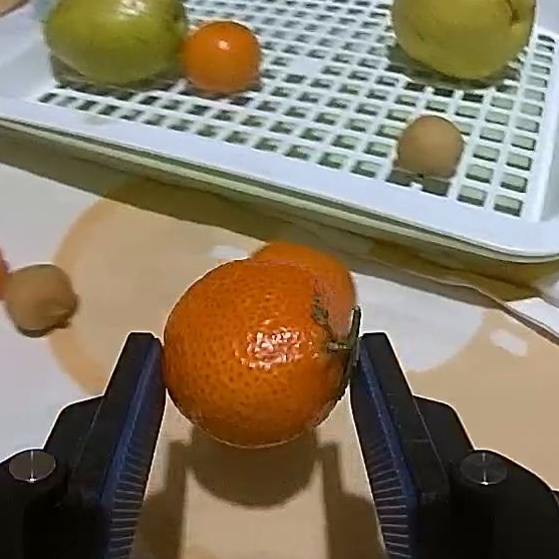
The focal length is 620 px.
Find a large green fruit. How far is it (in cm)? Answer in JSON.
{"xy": [117, 26], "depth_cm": 29.9}
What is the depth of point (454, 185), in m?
0.246
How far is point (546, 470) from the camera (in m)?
0.160
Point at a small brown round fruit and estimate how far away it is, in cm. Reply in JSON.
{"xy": [40, 298], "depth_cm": 21.4}
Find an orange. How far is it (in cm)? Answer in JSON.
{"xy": [252, 365], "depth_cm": 10.5}
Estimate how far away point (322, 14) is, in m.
0.389
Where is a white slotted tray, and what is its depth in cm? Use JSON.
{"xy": [307, 140], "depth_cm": 28.8}
